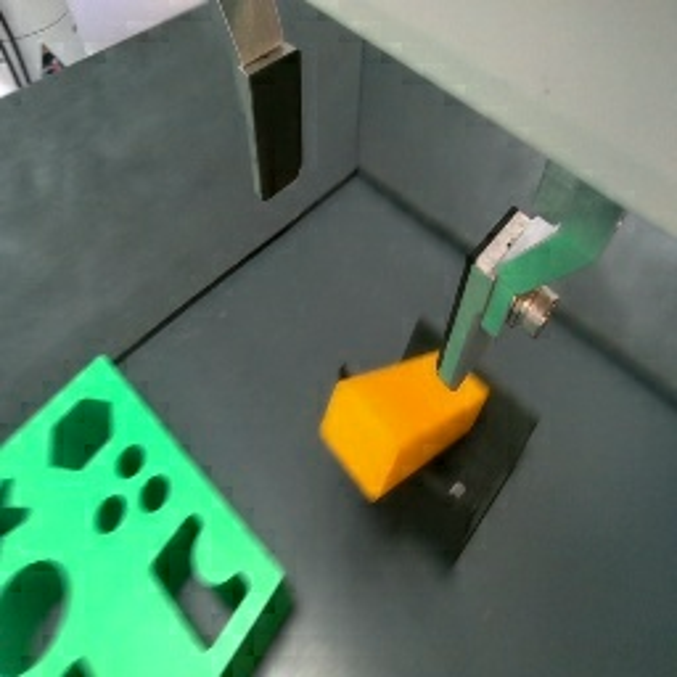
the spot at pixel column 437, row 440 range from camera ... 11.1 inches
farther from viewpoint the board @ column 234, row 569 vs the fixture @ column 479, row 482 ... The fixture
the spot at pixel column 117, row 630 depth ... 10.1 inches
